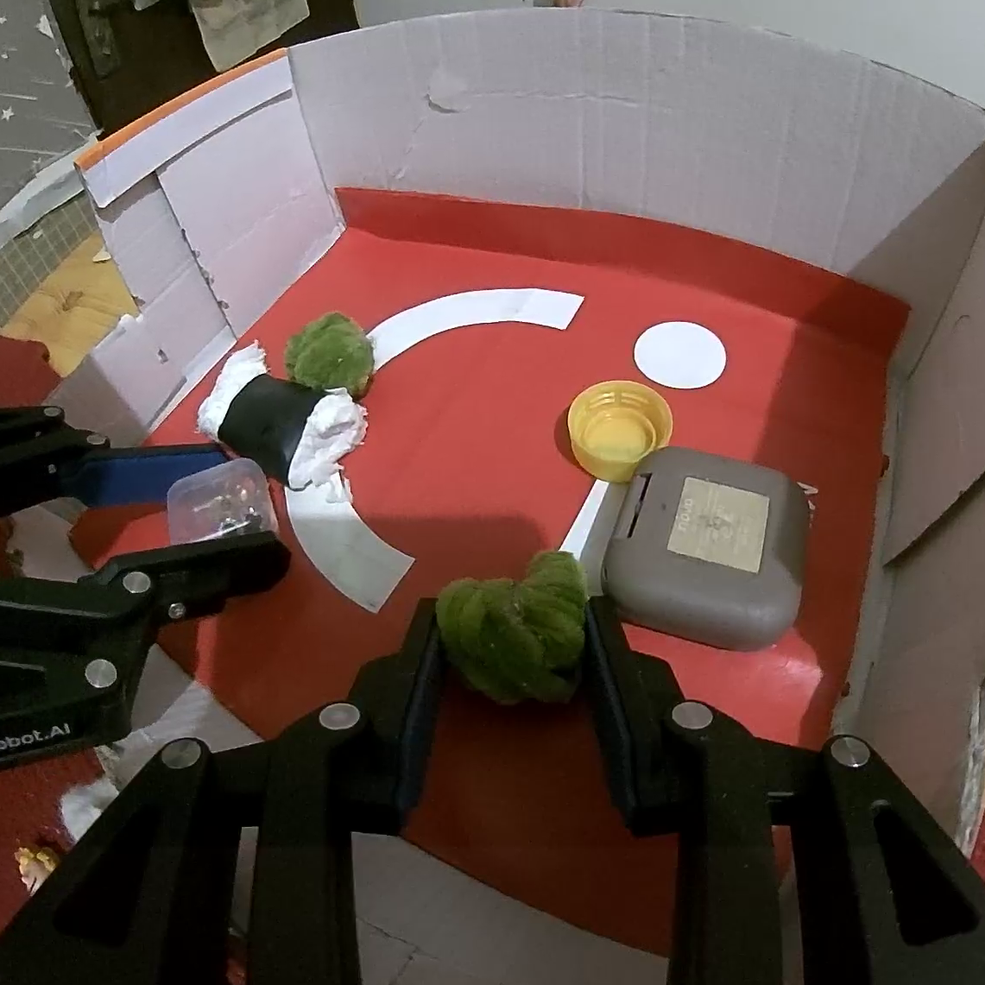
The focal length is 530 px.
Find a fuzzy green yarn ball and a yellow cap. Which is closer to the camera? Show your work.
Fuzzy green yarn ball: at (512, 635), depth: about 10.2 cm
Yellow cap: at (617, 421), depth: about 15.7 cm
Depths: 10.2 < 15.7
Closer to the camera: fuzzy green yarn ball
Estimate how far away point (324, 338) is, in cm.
17.0
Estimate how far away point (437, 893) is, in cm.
9.0
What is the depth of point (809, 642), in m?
0.12
